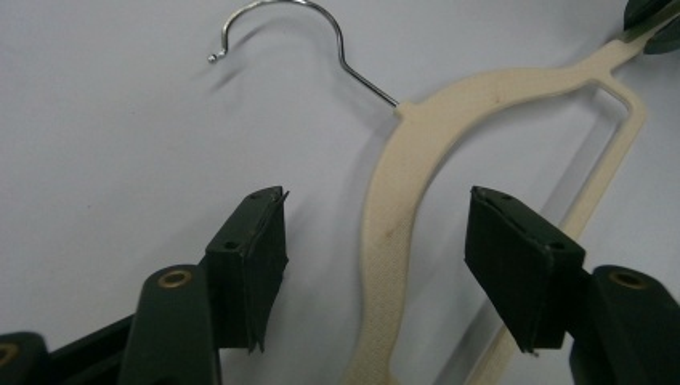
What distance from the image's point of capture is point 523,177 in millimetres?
132

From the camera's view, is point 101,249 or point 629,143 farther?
point 629,143

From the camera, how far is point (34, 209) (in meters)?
0.112

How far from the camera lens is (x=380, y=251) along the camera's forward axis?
98 millimetres

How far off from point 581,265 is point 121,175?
134 mm

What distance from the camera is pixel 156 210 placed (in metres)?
0.115

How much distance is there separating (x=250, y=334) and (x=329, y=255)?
48 millimetres

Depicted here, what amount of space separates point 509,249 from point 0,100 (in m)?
0.177

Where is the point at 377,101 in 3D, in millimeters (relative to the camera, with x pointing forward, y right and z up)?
(141, 15, 37)

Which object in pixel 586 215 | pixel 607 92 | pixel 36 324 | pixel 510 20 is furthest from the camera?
pixel 510 20

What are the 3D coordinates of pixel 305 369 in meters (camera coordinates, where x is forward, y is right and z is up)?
(0.099, -0.010, -0.051)

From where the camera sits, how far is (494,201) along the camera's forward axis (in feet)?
0.281

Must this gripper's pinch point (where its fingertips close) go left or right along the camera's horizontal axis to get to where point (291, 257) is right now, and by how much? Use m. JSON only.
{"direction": "left", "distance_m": 0.025}

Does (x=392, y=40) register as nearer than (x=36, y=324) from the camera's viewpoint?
No

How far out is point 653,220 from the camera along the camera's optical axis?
0.129 metres

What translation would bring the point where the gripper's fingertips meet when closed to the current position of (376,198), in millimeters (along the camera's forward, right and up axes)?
(-11, 1, 6)

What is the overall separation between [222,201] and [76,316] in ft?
0.172

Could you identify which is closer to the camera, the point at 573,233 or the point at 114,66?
the point at 573,233

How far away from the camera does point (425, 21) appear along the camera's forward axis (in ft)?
0.539

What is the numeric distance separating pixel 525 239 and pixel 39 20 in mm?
198

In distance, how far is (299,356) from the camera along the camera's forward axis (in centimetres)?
10.0

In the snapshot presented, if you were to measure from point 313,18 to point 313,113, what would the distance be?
0.054m

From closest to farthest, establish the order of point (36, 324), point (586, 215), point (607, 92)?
point (36, 324) < point (586, 215) < point (607, 92)

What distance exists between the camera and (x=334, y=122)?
13.6cm

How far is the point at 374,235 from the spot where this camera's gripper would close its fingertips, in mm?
15

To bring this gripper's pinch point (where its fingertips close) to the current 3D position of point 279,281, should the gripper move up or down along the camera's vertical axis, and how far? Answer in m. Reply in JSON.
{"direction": "down", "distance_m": 0.018}

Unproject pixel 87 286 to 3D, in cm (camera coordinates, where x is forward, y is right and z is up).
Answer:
(10.4, -7.6, -2.8)
